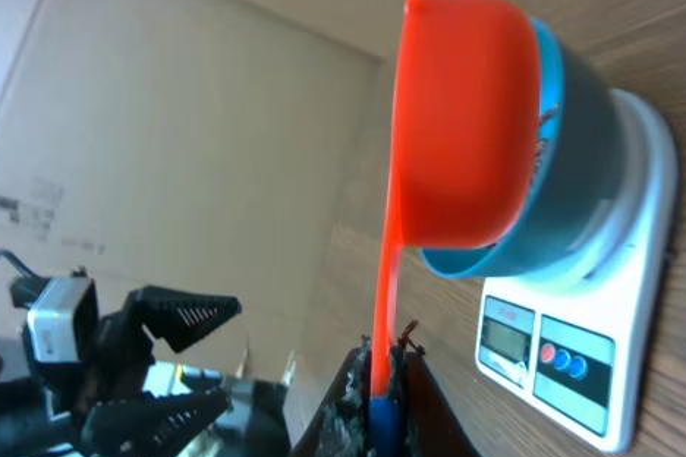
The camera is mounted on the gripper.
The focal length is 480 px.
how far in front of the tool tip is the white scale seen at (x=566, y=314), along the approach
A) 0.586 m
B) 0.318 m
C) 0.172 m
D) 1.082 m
C) 0.172 m

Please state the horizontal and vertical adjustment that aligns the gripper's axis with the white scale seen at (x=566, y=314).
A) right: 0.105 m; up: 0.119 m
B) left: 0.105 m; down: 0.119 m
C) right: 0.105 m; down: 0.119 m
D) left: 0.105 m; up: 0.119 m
C) right: 0.105 m; down: 0.119 m

